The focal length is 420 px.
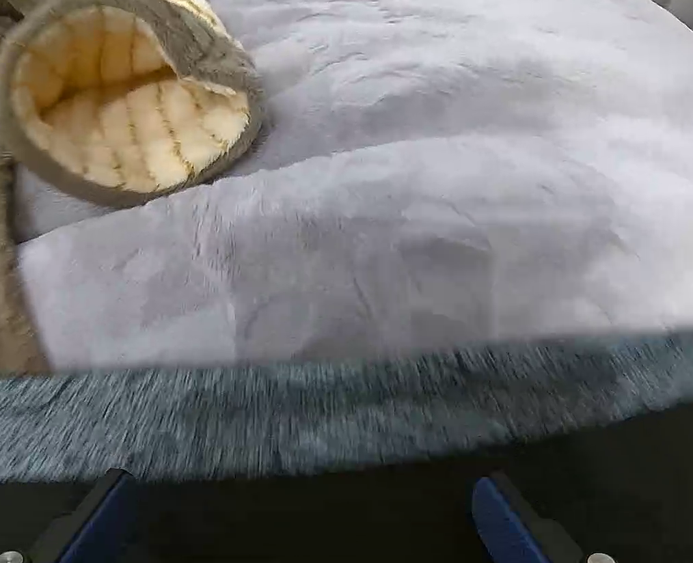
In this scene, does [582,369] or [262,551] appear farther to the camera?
[582,369]

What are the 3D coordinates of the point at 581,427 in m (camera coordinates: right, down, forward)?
(0.088, 0.049, 0.131)

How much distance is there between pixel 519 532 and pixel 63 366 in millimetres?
157

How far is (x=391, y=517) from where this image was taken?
112 mm

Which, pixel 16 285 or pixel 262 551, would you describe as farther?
pixel 16 285

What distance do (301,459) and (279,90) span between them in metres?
0.182

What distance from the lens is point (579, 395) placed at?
0.138 metres

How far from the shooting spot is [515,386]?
0.452ft

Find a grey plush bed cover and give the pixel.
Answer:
(439, 162)

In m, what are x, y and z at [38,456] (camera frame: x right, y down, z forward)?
(-0.110, 0.059, 0.111)

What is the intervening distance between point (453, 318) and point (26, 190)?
222 millimetres

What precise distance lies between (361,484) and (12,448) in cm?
13.0

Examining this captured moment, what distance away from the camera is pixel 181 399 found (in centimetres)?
12.7

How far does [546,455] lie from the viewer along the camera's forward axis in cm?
12.5

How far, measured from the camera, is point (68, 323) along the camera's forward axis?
0.447 feet

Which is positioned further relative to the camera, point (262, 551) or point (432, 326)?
point (432, 326)

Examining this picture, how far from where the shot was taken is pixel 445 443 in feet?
0.414

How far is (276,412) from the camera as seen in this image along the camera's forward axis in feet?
0.418
